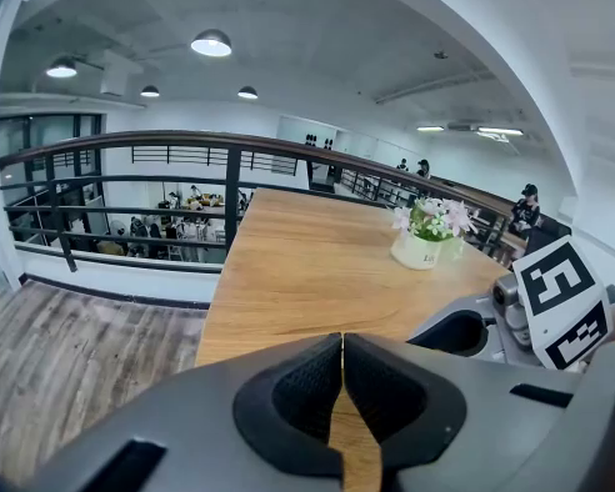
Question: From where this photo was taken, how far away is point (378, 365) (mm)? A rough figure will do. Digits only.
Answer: 71

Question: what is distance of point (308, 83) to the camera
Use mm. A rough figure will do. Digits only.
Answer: 4362

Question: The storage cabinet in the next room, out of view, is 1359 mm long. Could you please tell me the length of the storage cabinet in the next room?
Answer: The storage cabinet in the next room is 1359 mm long.

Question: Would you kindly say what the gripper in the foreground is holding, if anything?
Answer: Nothing

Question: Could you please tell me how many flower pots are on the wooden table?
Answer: There is one flower pot on the table.

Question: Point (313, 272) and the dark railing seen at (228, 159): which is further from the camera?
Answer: dark railing seen at (228, 159)

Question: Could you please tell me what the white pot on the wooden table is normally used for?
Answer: Holding flowers or plants

